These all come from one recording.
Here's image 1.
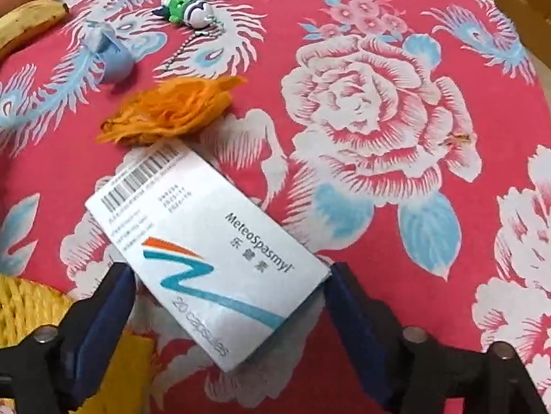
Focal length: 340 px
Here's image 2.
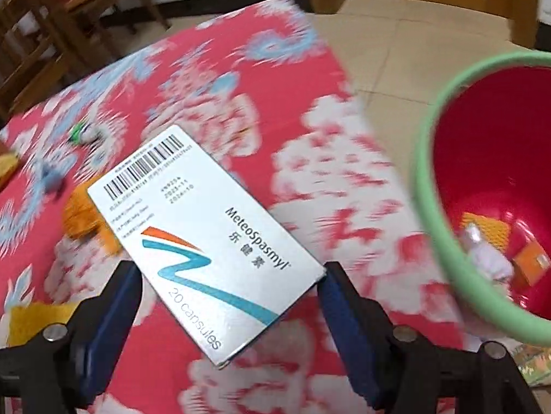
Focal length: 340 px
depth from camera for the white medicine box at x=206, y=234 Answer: 11.4 cm
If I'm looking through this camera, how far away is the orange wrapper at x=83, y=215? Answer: 24.3 cm
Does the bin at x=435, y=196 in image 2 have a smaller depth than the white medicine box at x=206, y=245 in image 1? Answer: nope
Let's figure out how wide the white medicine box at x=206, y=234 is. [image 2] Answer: 4.7 cm
